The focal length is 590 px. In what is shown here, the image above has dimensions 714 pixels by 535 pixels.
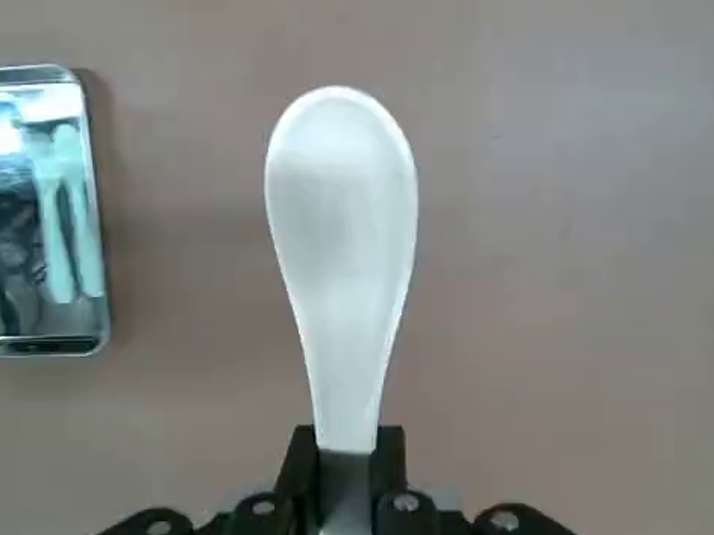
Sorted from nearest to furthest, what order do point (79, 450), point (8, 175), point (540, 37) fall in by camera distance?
point (540, 37)
point (8, 175)
point (79, 450)

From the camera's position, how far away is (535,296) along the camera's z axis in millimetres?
505

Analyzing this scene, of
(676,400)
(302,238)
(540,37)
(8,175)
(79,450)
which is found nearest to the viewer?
(302,238)

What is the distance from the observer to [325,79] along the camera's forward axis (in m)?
0.497

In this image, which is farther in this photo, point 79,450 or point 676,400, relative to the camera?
point 79,450

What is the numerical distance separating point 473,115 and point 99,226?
0.349m

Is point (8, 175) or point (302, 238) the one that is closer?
point (302, 238)

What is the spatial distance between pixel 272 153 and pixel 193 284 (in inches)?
17.27

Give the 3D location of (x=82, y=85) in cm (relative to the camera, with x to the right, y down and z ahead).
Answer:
(-24.3, -16.2, 52.4)

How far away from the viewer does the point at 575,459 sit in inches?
20.78

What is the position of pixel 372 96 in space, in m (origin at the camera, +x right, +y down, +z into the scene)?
(0.013, -0.146, 0.494)

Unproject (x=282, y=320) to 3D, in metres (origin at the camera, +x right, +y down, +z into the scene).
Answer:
(-0.067, 0.048, 0.543)

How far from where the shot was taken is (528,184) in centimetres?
48.9

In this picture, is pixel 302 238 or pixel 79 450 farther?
pixel 79 450

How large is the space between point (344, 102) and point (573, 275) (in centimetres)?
41.8

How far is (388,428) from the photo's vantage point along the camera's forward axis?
14.7 centimetres

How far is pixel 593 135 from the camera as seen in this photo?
474 mm

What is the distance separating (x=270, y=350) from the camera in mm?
550

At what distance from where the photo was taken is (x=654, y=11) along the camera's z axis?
0.450m

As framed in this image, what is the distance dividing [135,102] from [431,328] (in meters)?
0.331

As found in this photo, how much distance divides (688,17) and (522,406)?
0.355 meters

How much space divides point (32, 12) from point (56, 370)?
33.2cm

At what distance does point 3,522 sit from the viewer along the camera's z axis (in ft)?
2.052
